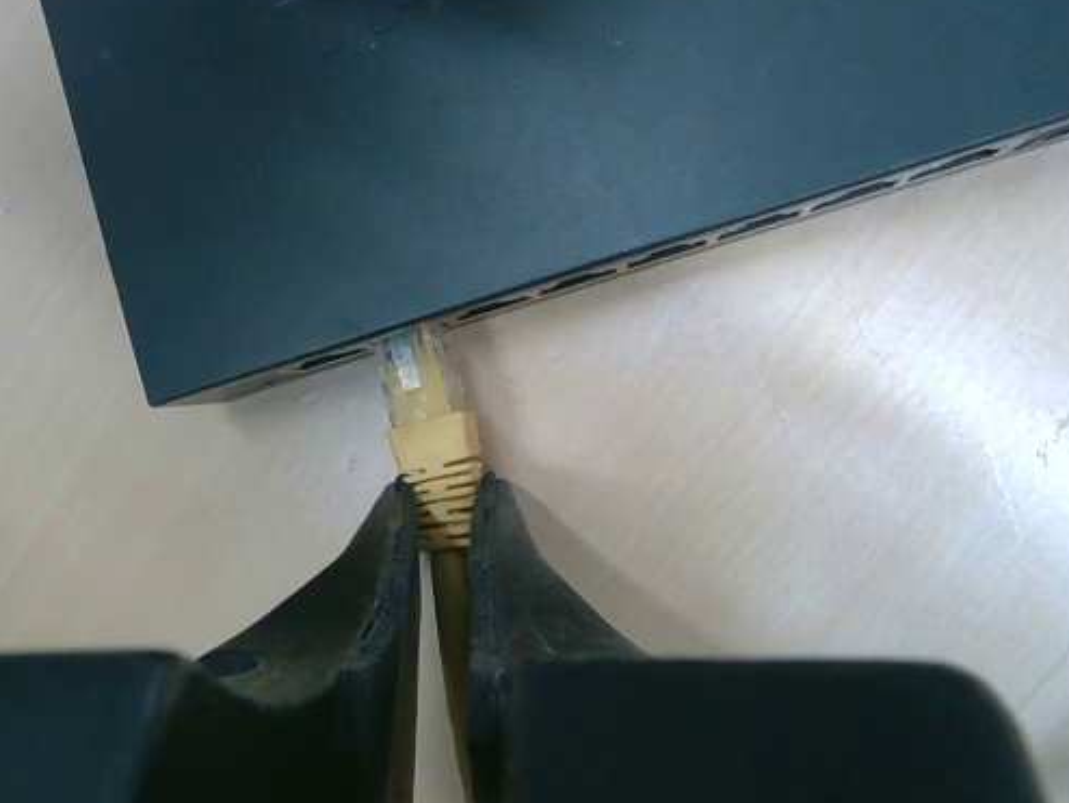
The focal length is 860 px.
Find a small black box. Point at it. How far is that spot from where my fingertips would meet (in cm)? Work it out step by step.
Where the fingertips would meet: at (453, 504), depth ≈ 14.9 cm
Small black box: at (379, 100), depth ≈ 12.7 cm
Forward = object depth − fingertip depth = 12.7 − 14.9 = -2.2 cm
Right of the fingertips ≈ -1.0 cm
Down from the fingertips ≈ -6.3 cm
Distance = √(forward² + right² + down²) = √((-2.2)² + (-1.0)² + (-6.3)²) = 6.7 cm
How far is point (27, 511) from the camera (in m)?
0.169
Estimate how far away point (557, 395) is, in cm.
14.9
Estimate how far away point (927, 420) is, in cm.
13.7
